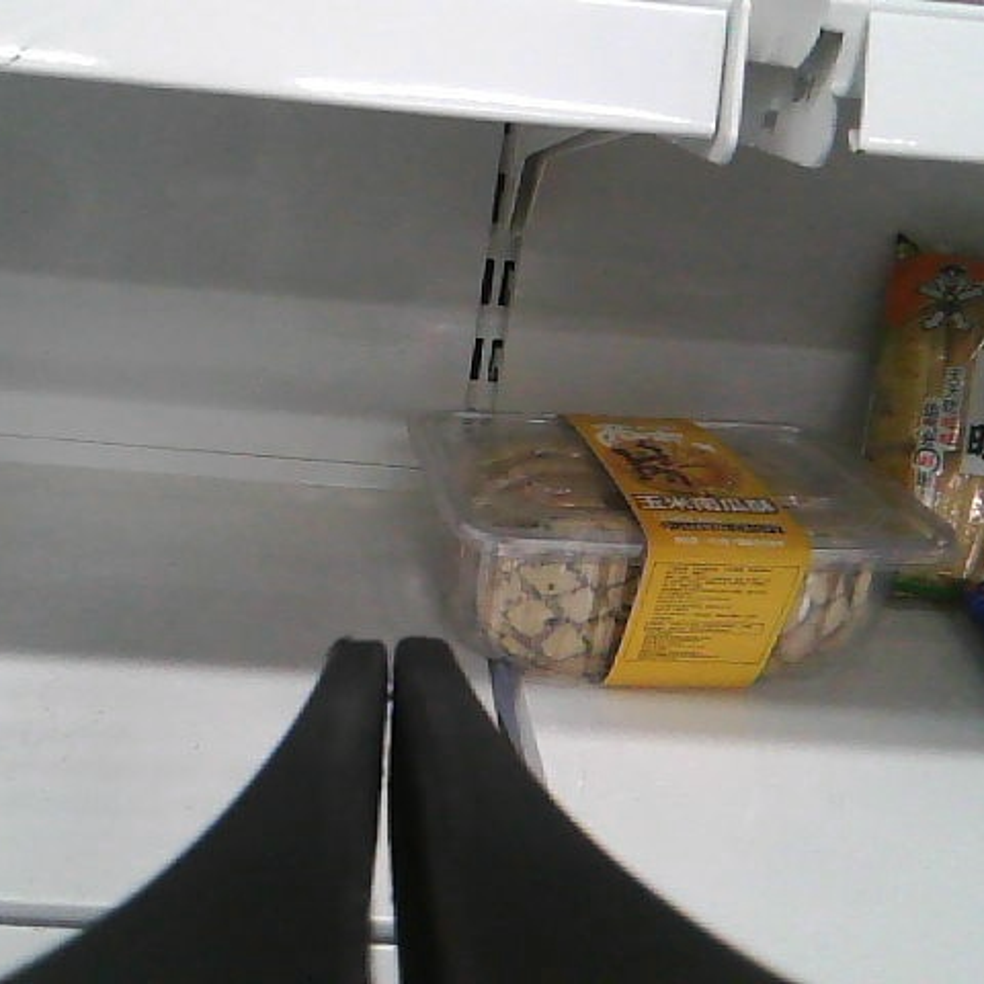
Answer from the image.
The lateral shift required before the jaws line up with the yellow label is 14 cm right.
Along where the gripper points, the separation between its tips and the yellow label is 29 cm.
